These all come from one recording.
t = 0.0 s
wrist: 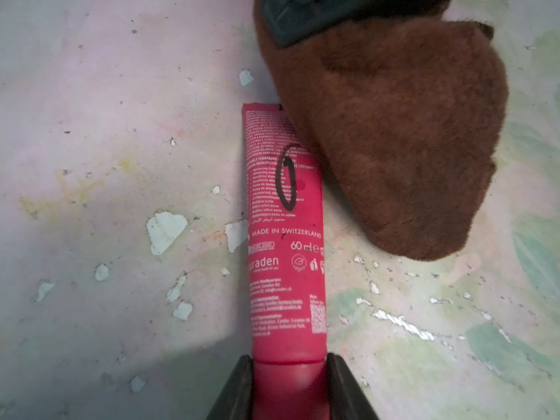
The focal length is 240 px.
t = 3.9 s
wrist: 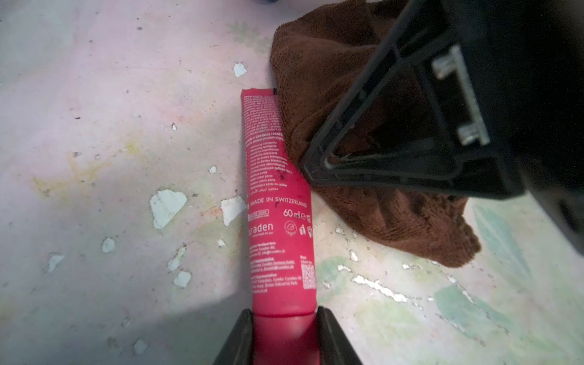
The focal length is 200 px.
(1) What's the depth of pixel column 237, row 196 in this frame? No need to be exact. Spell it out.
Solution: twelve centimetres
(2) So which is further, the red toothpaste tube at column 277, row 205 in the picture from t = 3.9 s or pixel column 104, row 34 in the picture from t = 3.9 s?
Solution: pixel column 104, row 34 in the picture from t = 3.9 s
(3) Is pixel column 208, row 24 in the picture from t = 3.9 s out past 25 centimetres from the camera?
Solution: nope
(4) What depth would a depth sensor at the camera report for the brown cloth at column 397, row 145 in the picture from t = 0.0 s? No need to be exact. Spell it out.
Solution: ten centimetres
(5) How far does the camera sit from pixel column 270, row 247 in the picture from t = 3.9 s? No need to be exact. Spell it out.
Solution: nine centimetres
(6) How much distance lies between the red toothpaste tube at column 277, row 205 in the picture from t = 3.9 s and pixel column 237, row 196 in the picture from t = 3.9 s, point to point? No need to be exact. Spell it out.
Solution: three centimetres
